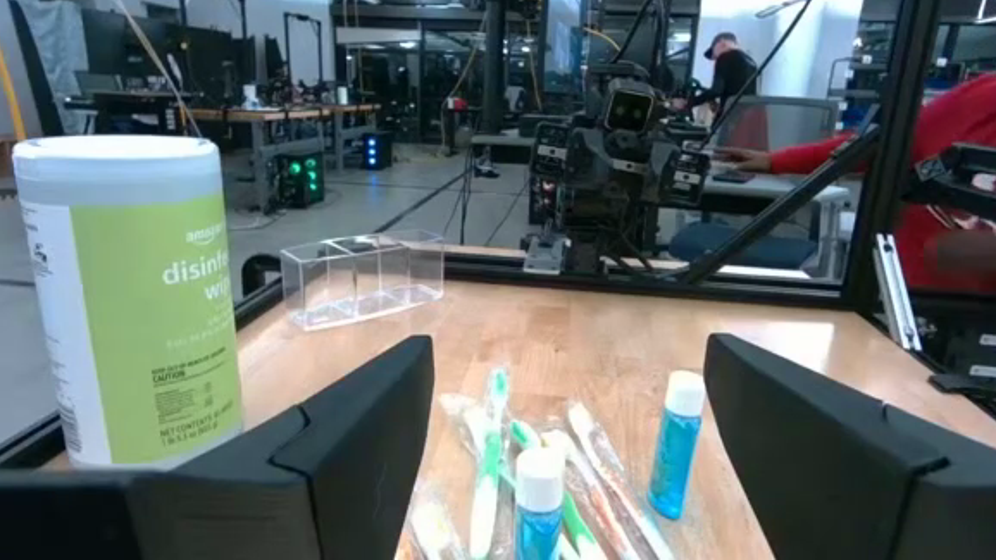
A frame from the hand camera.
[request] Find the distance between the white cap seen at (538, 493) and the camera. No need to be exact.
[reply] 249 millimeters.
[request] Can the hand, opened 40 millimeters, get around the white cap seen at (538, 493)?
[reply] Yes.
